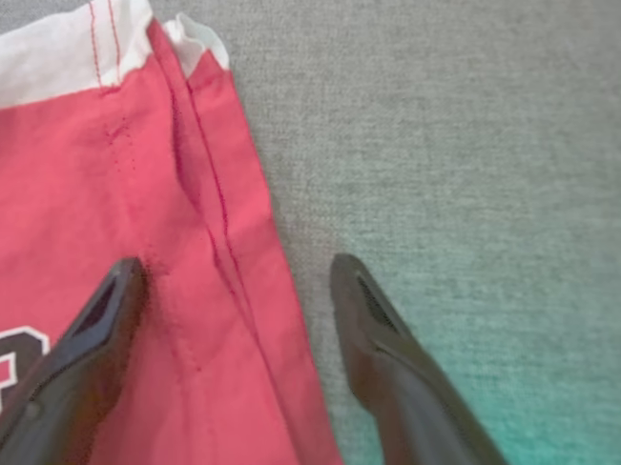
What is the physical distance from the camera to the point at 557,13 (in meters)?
0.138

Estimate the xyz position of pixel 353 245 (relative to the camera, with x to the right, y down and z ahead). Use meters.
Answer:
(0.009, 0.003, 0.104)

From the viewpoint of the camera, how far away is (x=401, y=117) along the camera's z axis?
12.0 cm

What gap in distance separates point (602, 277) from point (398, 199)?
4.1 cm

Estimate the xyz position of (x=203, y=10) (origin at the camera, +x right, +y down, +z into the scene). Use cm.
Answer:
(-3.4, -7.1, 14.5)

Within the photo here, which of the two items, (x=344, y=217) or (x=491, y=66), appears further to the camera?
(x=491, y=66)

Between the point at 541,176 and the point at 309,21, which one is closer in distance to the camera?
the point at 541,176

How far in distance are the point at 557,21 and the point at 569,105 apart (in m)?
0.031

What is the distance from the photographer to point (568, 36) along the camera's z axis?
0.133 metres

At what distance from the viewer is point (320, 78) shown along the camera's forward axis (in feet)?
0.419

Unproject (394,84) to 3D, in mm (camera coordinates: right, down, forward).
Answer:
(21, -38, 126)

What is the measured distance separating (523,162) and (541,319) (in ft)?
0.120

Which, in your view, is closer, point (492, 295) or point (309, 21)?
point (492, 295)

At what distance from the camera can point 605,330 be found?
9.6cm

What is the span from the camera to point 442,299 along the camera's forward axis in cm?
9.9

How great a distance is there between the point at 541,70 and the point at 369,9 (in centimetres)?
4.9

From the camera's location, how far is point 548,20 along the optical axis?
0.447 ft

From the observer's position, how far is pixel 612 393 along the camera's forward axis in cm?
9.1

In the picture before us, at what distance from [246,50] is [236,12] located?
19 millimetres

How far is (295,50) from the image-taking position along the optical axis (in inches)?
5.24
